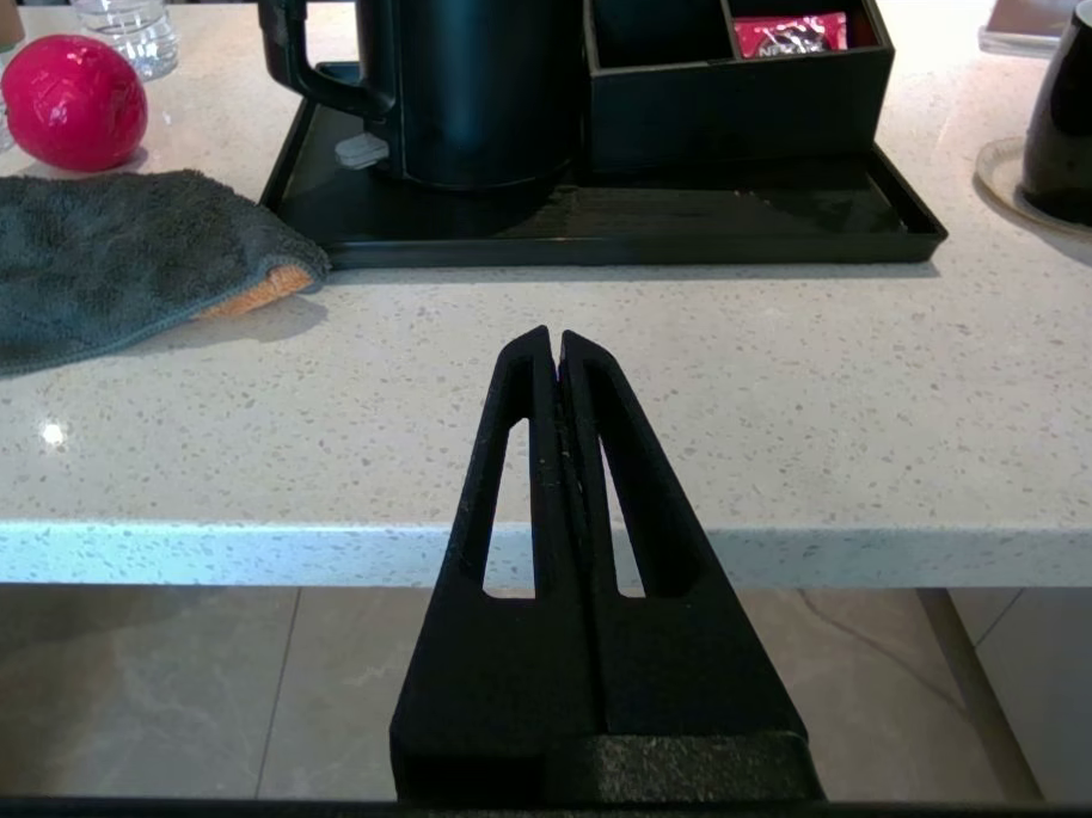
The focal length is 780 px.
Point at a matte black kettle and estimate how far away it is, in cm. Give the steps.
Pixel: (464, 97)
Edges: (271, 74), (582, 74)
Span in pixels = 582 - 271 = 311 px
Actual span ≈ 17.6 cm
Distance from the camera = focal length * actual span / span in pixels = 780 * 17.6 / 311 = 44.1 cm
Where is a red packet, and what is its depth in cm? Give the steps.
Pixel: (808, 34)
Edges: (739, 38), (846, 32)
Span in pixels = sqrt((846 - 739)^2 + (38 - 32)^2) = 107 px
Actual span ≈ 6.3 cm
Distance from the camera = focal length * actual span / span in pixels = 780 * 6.3 / 107 = 45.9 cm
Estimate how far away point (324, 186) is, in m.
0.474
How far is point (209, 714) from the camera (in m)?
1.164
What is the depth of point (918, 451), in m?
0.315
